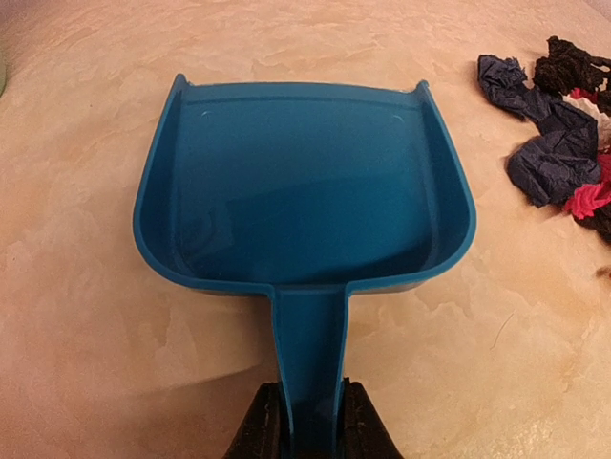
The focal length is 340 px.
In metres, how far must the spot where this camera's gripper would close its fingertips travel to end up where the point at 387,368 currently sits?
0.027

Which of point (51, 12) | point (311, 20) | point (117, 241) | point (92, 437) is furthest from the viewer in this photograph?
point (51, 12)

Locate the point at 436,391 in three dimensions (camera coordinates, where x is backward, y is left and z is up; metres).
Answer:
(-0.099, -0.044, -0.054)

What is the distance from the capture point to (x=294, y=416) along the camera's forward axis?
79mm

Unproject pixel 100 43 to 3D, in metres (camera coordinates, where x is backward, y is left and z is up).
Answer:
(-0.196, 0.156, 0.141)

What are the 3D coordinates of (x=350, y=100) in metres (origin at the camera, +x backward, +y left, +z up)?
(-0.147, -0.020, 0.059)

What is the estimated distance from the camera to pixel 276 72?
0.561 ft

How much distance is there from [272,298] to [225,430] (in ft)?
0.161

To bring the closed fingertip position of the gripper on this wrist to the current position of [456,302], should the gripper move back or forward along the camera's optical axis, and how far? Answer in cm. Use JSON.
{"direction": "forward", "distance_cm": 2.0}

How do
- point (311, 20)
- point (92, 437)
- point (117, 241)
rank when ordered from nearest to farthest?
point (92, 437) → point (117, 241) → point (311, 20)

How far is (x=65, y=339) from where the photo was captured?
0.331 ft

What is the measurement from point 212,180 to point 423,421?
115mm

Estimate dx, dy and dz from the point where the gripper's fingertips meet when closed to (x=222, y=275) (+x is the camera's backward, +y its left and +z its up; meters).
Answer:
(-0.018, 0.030, 0.035)

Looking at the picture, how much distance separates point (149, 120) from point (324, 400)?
15.0 centimetres

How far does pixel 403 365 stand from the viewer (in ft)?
0.339

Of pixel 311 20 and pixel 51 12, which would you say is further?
pixel 51 12

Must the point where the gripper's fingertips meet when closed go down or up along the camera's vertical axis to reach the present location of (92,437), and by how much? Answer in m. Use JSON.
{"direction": "down", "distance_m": 0.021}

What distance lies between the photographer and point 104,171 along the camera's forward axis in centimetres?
13.7

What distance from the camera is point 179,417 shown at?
0.304 feet

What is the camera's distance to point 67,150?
0.473 ft

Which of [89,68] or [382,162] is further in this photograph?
[89,68]

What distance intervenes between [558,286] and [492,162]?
0.222ft

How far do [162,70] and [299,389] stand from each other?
0.607 ft

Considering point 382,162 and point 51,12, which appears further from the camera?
point 51,12

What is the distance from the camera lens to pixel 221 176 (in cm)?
12.7

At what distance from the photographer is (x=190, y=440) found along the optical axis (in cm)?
8.9

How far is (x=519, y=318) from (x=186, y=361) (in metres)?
0.124
